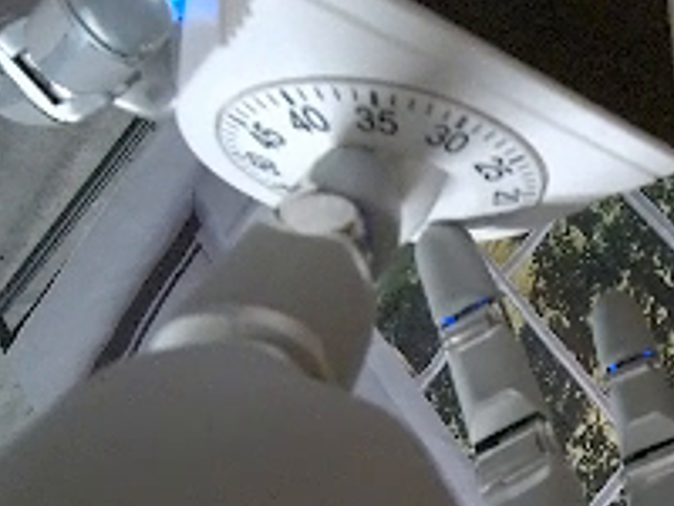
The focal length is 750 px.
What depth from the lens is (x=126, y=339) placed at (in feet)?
3.193

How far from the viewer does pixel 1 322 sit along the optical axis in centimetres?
114.2

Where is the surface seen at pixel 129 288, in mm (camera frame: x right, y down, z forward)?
(-215, 44, 984)

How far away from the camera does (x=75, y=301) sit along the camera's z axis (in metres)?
1.040

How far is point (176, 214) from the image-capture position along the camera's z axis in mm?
954

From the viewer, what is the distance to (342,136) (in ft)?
0.507

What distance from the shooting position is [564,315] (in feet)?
2.005

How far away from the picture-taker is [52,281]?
1.089 metres

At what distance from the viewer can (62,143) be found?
107.1cm

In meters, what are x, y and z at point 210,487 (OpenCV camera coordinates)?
(-0.008, 0.015, 0.057)

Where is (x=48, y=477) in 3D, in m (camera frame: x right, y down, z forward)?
(-0.019, 0.015, 0.060)

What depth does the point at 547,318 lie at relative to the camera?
2.038 feet
